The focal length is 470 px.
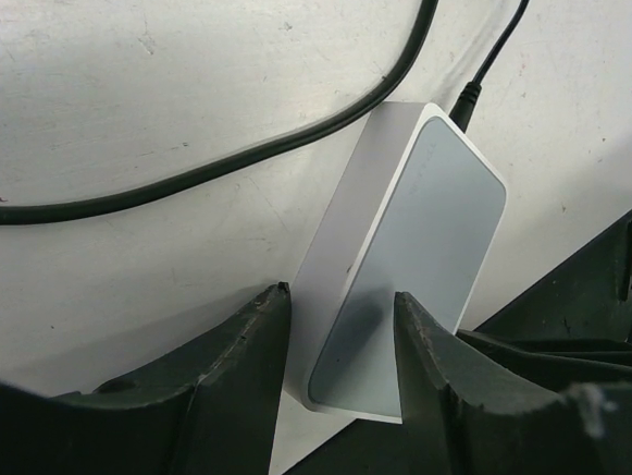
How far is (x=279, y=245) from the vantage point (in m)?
0.149

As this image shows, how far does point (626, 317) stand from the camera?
15.58 inches

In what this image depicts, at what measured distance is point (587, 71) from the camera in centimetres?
25.1

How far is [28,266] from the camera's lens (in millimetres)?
109

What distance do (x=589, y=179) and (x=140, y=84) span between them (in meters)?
0.273

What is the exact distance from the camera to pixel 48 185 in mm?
108

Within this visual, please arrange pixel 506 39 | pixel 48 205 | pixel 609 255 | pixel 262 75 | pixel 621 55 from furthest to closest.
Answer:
pixel 609 255, pixel 621 55, pixel 506 39, pixel 262 75, pixel 48 205

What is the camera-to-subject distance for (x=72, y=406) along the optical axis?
44 mm

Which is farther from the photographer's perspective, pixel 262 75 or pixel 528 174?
pixel 528 174

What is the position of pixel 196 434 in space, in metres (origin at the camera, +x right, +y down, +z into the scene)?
(-0.017, 0.028, 0.068)

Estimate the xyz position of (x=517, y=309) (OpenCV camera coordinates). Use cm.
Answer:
(11.7, 4.2, 26.3)

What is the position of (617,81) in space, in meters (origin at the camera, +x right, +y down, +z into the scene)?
(0.189, -0.098, 0.279)

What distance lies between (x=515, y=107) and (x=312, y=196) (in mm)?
122

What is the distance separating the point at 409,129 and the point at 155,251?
0.082m

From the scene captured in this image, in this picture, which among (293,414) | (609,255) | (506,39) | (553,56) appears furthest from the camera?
(609,255)

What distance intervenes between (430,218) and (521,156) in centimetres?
10.0

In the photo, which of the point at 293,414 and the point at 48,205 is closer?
the point at 48,205

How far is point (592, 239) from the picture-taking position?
1.018 ft

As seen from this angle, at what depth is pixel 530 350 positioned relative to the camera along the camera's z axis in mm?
208

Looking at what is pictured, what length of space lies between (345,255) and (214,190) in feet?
0.142

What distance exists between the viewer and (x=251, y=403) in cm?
10.0

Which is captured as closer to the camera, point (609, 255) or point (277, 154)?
point (277, 154)

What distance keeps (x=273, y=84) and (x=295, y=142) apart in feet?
0.056
